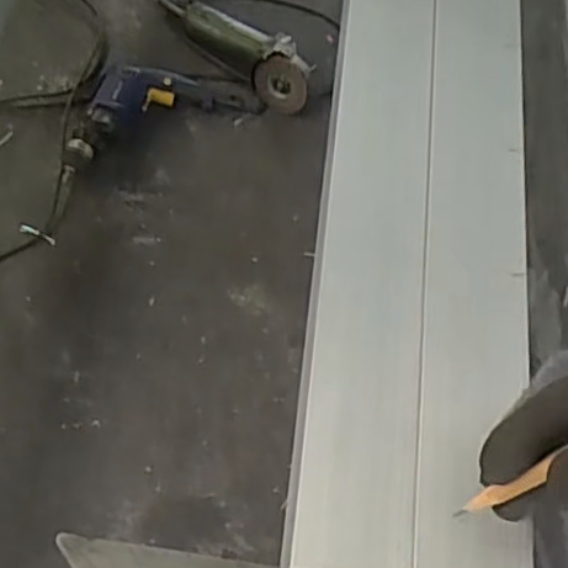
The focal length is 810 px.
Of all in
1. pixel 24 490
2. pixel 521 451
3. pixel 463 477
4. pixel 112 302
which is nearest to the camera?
pixel 521 451

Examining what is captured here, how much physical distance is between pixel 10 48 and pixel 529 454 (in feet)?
3.92

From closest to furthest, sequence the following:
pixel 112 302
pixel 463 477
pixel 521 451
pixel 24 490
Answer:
pixel 521 451 < pixel 463 477 < pixel 24 490 < pixel 112 302

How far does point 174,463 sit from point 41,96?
2.054 ft

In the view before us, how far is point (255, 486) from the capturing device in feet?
3.35

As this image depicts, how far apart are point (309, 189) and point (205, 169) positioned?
0.546 ft

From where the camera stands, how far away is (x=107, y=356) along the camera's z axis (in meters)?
1.09

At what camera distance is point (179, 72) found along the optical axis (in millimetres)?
1325

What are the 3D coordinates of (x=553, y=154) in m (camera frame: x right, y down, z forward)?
(0.182, -0.087, 0.556)

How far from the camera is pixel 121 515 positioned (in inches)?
38.59

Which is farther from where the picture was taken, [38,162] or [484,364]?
[38,162]

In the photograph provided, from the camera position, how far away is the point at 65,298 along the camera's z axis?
44.07 inches

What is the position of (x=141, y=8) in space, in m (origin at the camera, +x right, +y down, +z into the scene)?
(-0.243, -0.468, 1.375)

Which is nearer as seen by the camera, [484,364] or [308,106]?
[484,364]

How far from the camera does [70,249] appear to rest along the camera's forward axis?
3.791ft

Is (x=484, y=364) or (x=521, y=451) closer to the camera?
(x=521, y=451)

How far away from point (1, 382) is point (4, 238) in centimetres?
22.2

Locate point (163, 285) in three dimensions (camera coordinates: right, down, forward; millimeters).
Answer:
(-173, 2, 1144)

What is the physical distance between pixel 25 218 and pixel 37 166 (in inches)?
3.56

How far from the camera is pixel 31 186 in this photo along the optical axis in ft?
3.94

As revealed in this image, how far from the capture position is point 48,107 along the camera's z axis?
1258 mm

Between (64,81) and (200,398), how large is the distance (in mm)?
574

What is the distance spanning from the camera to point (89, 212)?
118.0 cm
